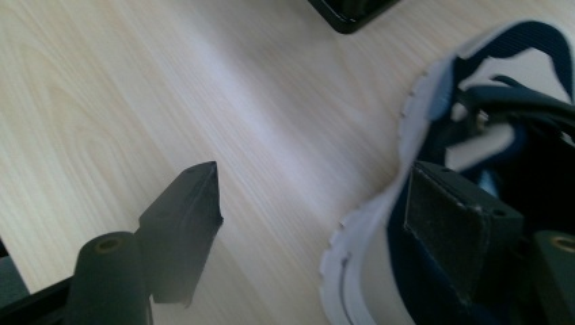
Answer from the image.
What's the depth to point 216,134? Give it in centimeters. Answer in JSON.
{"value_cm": 20.3}
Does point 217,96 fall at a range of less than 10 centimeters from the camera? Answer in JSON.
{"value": false}
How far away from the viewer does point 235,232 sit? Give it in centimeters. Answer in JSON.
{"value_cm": 18.9}
